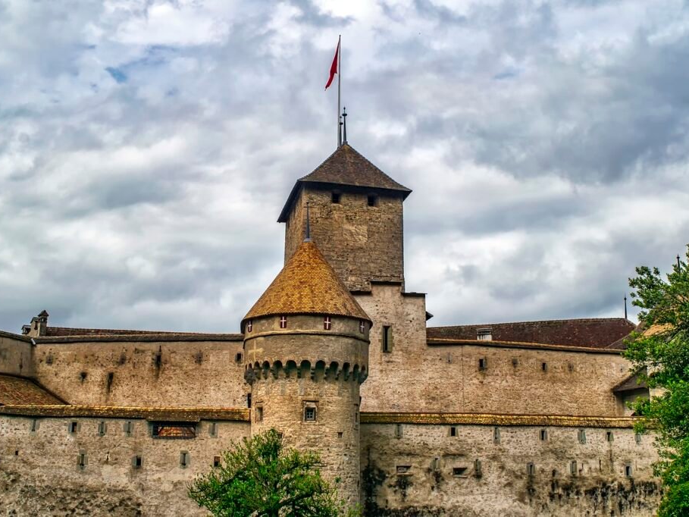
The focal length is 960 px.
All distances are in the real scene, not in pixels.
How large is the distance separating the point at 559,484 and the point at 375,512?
732cm

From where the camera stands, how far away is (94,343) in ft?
142

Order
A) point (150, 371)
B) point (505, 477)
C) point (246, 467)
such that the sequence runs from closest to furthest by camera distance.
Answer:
point (246, 467) → point (505, 477) → point (150, 371)

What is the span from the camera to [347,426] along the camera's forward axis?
105 ft

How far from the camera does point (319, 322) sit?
105 feet

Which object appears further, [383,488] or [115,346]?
[115,346]

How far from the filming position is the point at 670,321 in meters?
31.9

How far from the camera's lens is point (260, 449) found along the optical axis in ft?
100

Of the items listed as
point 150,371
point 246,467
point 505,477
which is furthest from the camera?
point 150,371

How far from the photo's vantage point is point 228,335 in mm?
42620

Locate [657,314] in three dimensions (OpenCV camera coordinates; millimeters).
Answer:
(10397, 1851, 32115)

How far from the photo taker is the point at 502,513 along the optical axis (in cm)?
3555

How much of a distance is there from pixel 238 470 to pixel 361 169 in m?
21.6

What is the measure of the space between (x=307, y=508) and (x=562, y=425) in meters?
12.3

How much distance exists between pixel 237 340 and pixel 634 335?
56.5ft

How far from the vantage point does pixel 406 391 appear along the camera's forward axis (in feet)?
140

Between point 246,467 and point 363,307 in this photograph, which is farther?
point 363,307

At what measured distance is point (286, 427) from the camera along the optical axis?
1235 inches

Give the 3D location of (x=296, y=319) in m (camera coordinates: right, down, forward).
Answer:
(-1.60, 2.04, 32.17)

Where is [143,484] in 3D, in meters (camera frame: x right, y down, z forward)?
(-6.99, 7.88, 33.41)

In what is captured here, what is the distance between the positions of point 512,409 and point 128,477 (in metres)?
18.1

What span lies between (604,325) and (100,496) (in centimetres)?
3098

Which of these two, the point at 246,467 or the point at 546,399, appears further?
the point at 546,399
